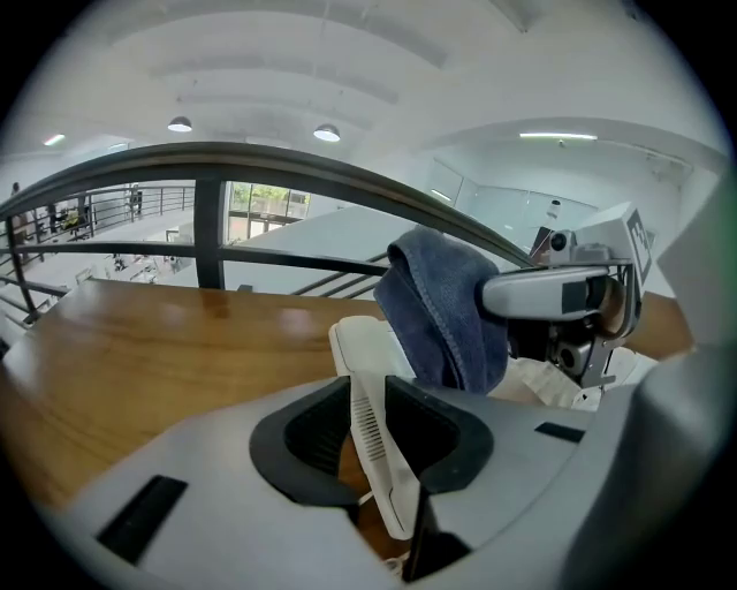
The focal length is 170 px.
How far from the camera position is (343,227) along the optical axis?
1941 mm

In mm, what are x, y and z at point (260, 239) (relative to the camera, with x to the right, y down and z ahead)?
(-1173, -598, 1656)

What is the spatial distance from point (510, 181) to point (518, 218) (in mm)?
929

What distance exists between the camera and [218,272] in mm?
354

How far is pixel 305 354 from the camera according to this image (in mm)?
255

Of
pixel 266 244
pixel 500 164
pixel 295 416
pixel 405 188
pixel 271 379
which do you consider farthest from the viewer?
pixel 500 164

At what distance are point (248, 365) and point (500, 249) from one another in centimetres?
87.4

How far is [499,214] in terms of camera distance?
3.46 meters

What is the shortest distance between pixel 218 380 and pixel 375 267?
0.43m

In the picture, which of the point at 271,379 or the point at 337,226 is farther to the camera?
the point at 337,226

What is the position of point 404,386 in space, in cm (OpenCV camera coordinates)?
(1.9, 4.9, 8.5)

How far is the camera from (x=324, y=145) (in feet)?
15.16

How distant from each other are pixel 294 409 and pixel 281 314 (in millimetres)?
287

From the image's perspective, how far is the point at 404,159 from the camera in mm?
3280

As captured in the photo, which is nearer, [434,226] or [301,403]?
[301,403]

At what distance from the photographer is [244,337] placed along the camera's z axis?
242mm

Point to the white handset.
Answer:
(375, 426)

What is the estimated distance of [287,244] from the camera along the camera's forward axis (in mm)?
1759
